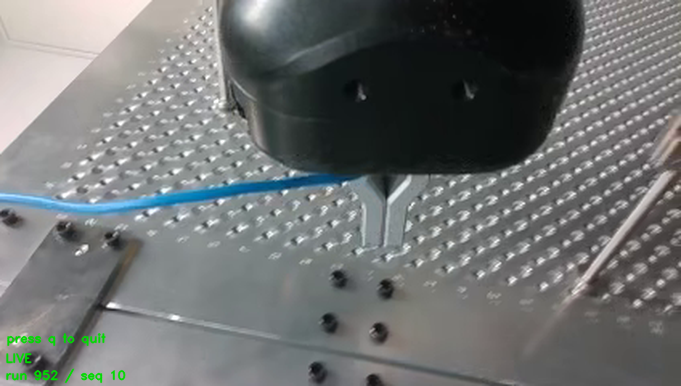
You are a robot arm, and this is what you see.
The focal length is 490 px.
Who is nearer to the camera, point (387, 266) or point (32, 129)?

Point (387, 266), I think.

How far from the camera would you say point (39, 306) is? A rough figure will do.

Looks like 27 cm.

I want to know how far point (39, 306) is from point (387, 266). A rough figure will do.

20 cm

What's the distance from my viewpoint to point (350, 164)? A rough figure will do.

Maybe 10 cm.

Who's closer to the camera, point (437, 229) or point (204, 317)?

Point (204, 317) is closer to the camera.

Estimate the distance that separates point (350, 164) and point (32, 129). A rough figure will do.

It's about 36 cm.

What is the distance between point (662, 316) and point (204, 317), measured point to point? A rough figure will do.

Roughly 28 cm.

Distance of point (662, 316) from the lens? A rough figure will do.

Depth: 31 cm.

